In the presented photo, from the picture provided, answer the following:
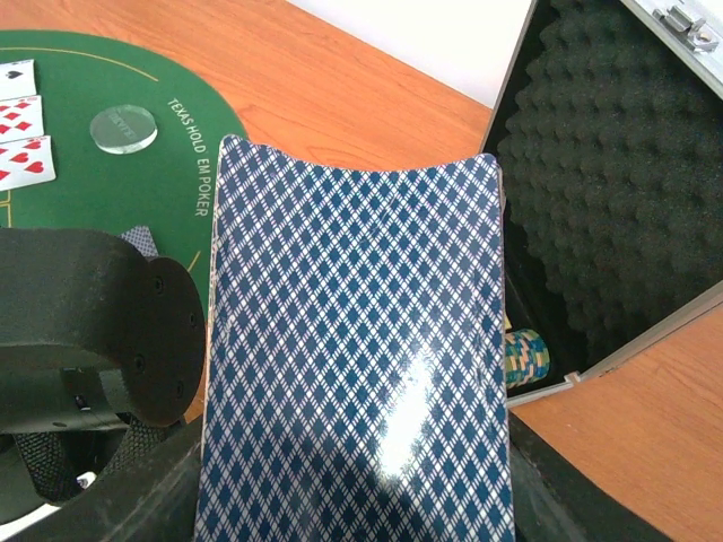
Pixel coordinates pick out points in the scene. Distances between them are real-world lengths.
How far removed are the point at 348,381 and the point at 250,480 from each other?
0.02 meters

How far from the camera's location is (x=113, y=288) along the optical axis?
0.392 ft

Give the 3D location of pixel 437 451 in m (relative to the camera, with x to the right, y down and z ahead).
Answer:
(0.013, 0.030, 0.073)

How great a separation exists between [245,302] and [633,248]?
0.25 metres

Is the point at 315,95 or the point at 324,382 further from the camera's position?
the point at 315,95

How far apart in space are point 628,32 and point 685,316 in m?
0.15

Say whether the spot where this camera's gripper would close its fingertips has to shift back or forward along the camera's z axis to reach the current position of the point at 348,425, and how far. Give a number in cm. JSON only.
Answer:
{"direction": "back", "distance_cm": 2.2}

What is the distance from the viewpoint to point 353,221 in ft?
0.28

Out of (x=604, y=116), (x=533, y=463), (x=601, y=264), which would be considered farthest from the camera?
(x=601, y=264)

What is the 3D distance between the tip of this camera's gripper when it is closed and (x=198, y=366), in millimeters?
95

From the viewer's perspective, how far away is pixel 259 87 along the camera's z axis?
1.650 feet

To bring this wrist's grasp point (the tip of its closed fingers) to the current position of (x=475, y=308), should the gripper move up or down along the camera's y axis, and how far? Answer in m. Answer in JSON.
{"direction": "up", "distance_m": 0.025}

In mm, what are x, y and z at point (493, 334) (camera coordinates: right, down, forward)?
(23, 12, 79)

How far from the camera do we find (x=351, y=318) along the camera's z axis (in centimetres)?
7.9

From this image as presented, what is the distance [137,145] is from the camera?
0.43 metres

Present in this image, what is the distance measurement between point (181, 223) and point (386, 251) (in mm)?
354

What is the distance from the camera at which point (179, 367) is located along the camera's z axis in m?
0.15

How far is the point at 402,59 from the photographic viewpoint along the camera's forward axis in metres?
0.57

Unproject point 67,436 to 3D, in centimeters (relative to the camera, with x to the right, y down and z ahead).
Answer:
(-12.5, 7.1, 18.6)

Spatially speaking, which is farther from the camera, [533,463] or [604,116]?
[604,116]

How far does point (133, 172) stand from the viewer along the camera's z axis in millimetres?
417

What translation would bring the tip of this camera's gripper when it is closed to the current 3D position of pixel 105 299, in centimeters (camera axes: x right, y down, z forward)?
(-7.0, -2.4, 2.1)

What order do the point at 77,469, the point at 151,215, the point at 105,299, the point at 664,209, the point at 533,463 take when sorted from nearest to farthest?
the point at 533,463
the point at 105,299
the point at 77,469
the point at 664,209
the point at 151,215

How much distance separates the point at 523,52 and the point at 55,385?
0.32m

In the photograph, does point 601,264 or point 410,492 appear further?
point 601,264

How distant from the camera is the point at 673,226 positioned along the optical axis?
21.9 centimetres

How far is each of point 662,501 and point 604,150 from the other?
259mm
